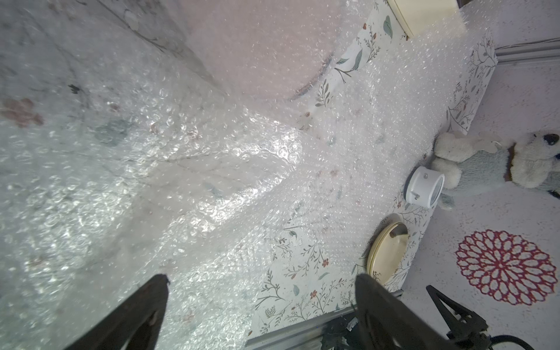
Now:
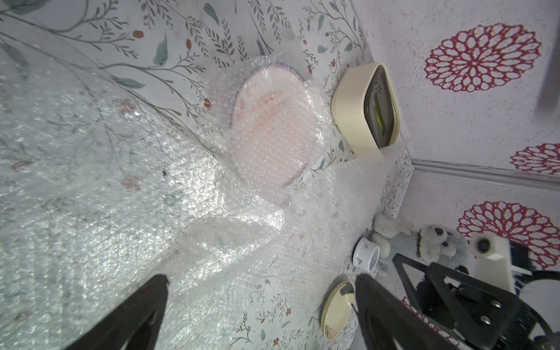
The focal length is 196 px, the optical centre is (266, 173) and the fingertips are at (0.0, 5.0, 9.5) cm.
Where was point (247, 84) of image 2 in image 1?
out of view
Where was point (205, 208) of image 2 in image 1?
[171, 143]
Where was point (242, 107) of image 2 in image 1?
out of view
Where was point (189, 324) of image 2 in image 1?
[194, 293]
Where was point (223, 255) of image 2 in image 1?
[211, 209]
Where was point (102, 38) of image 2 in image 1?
out of view
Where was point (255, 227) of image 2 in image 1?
[256, 162]
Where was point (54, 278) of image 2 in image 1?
out of view
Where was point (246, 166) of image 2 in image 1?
[221, 62]
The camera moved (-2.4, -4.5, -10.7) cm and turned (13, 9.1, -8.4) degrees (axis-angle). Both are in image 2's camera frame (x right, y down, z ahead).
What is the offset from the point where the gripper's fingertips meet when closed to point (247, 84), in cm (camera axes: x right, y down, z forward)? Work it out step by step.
In image 1: out of view, so can't triangulate
Depth by eye ≈ 27.0 cm
Right of the camera ≈ -2.6 cm
Down from the camera ≈ -11.5 cm
From the fingertips = (right, down, depth) − fingertips = (-2.6, -11.5, 27.0) − (0.0, 5.0, 9.5) = (-2.6, -16.5, 17.5) cm
If I closed now, would that point be between the fingertips? no
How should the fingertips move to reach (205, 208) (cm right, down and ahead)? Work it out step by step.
In image 1: (171, 143)
Lens distortion: small
Without the rotation = (171, 143) rotated by (-13, -9.1, 8.4) degrees = (134, 170)
Disparity in x = 134 − 205 = -71 px
Pixels from centre = 134 − 266 = -132 px
Depth = (focal length × move right − pixels from centre × move ahead) / disparity = (196 × (-2.4) − (-132) × (-10.7)) / (-71) = (-470.4 − 1412.4) / (-71) = -1882.8 / (-71) = 26.5 cm
Right of the camera ≈ -8.2 cm
Down from the camera ≈ 4.4 cm
From the fingertips = (right, down, depth) − fingertips = (-8.2, 4.4, 26.5) − (0.0, 5.0, 9.5) = (-8.2, -0.6, 17.0) cm
If I closed now, would that point be between the fingertips? no
